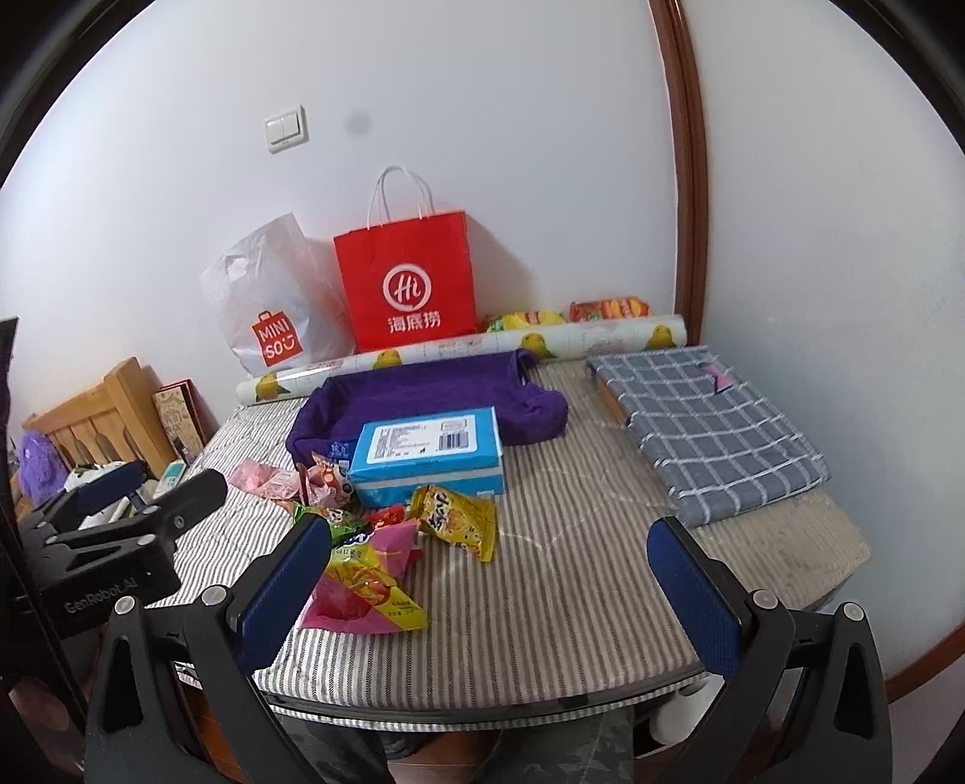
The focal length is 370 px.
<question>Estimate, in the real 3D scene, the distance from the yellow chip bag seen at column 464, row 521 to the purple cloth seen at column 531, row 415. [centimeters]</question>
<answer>17.4 centimeters or so.</answer>
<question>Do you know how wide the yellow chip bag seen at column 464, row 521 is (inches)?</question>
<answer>About 1.8 inches, judging by the image.</answer>
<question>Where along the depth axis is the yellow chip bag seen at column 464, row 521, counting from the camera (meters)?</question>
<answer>Maybe 0.312 meters.</answer>
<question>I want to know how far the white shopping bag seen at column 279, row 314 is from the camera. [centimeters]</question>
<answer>The camera is 57.6 centimeters from the white shopping bag seen at column 279, row 314.</answer>
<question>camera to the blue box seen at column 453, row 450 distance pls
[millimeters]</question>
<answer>It's 362 millimeters away.</answer>
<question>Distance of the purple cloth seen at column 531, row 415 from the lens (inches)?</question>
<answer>Looks like 17.4 inches.</answer>
